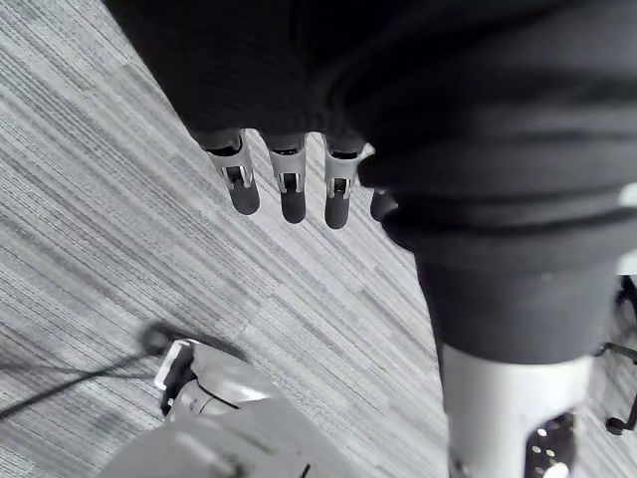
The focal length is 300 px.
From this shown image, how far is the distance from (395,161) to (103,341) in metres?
0.604

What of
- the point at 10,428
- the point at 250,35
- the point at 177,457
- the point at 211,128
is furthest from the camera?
the point at 10,428

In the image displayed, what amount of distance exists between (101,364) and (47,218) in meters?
0.250

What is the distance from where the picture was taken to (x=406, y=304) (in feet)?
2.614

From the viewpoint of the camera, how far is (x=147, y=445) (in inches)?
10.24

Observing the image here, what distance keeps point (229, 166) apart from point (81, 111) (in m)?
0.558

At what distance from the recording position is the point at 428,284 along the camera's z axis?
76 mm

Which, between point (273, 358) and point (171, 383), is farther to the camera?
point (273, 358)

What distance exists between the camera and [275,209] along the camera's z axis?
2.099 ft

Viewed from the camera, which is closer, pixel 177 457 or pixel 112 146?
pixel 177 457

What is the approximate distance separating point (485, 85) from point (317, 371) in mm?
681

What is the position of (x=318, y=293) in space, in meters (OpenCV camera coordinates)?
(-0.021, 0.095, 0.676)

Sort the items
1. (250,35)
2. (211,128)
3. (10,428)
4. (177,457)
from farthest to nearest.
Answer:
(10,428) → (177,457) → (211,128) → (250,35)

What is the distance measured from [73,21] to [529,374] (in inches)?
30.38

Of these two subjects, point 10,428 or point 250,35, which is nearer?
point 250,35

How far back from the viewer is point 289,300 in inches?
25.33

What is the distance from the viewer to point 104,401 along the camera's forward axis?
19.49 inches

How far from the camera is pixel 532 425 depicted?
0.068m

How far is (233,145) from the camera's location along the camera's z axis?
0.122 m

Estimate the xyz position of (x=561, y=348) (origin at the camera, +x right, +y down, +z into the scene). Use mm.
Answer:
(49, 20, 63)

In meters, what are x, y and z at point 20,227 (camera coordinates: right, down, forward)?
(-0.473, -0.037, 0.461)

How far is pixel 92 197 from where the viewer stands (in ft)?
1.652

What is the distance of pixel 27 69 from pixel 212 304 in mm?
486
